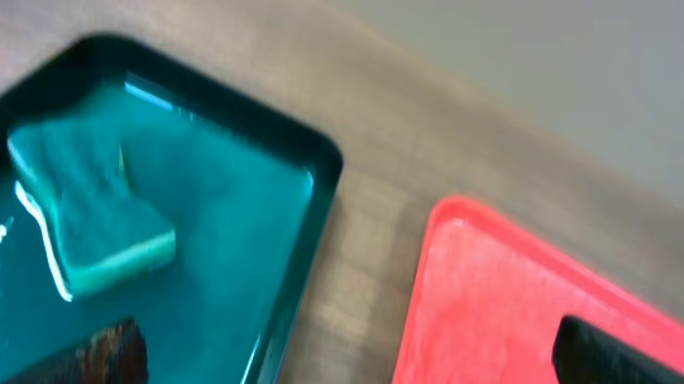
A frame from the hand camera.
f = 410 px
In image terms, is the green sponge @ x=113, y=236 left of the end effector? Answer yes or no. yes
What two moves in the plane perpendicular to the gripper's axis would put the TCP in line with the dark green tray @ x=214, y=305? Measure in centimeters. Move the gripper 7.8 centimeters left and 8.9 centimeters down.
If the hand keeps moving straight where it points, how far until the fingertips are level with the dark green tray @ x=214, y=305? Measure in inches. Close to 4.4 inches.
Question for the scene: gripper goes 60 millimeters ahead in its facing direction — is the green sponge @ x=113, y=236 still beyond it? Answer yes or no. yes
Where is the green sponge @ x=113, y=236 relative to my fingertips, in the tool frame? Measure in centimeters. In the end effector's own frame, reaching the green sponge @ x=113, y=236 takes a move of 11.8 centimeters left, 3.7 centimeters down and 10.1 centimeters forward.
